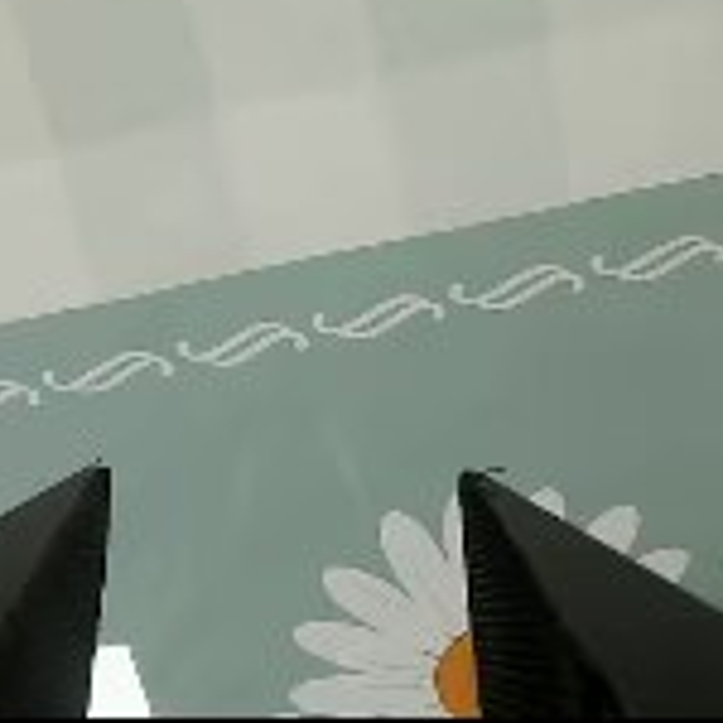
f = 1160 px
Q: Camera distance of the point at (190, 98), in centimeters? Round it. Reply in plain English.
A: From the viewpoint of this photo, the point at (190, 98) is 27 centimeters away.
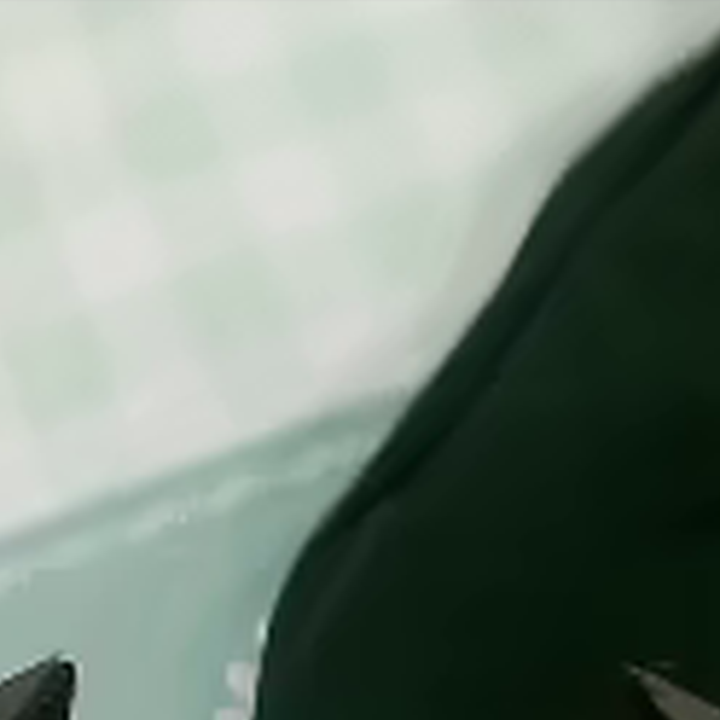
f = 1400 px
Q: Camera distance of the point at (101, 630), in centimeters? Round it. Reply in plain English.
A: From the viewpoint of this photo, the point at (101, 630) is 55 centimeters away.
